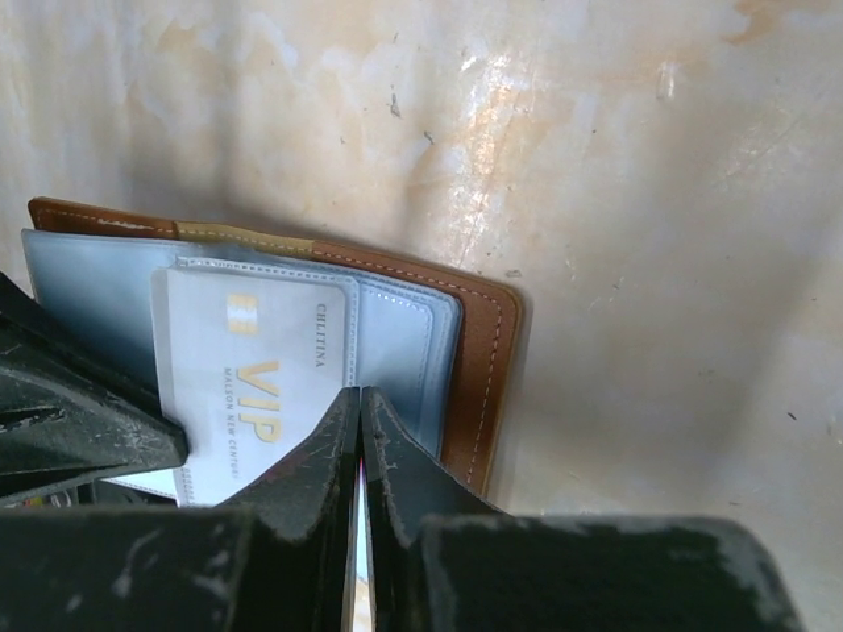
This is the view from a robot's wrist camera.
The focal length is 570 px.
> Does the end effector need a leftward or rightward shift to align with the thin silvery rectangular credit card @ (x=248, y=329)?
I'm going with left.
